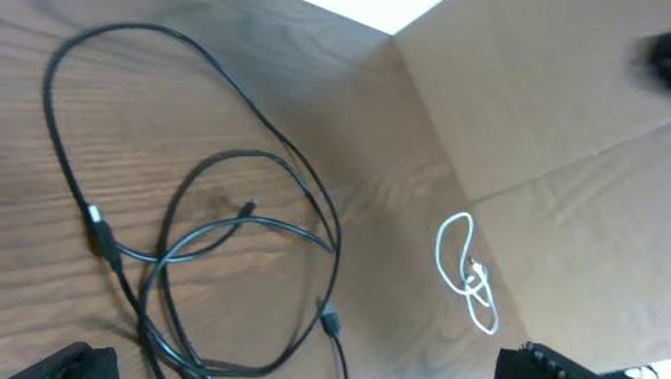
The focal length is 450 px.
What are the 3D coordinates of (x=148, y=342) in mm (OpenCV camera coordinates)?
(-123, 100, 282)

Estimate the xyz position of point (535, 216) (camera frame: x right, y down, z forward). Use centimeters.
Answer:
(40.0, 5.5, 92.5)

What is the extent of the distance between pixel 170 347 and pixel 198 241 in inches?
3.54

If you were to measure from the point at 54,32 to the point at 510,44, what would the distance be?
2.673 feet

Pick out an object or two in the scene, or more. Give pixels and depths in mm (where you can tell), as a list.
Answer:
- black cables (225, 253)
- brown cardboard panel (583, 143): 867 mm
- small white cable (468, 273)

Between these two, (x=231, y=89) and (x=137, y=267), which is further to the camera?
(x=231, y=89)

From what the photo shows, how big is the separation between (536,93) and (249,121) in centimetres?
64.5

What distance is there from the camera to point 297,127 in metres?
0.545

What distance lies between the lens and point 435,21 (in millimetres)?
972

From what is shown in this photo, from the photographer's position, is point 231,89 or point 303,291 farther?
point 231,89

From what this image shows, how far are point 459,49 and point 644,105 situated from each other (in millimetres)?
347

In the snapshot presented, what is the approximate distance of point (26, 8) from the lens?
0.313 m

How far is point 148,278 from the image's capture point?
30.1 centimetres

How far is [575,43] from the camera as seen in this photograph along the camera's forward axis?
851mm

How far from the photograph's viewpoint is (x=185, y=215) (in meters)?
0.354

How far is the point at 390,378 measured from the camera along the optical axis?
19.32 inches

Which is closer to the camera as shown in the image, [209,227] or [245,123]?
[209,227]

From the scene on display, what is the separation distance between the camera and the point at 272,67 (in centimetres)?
55.4
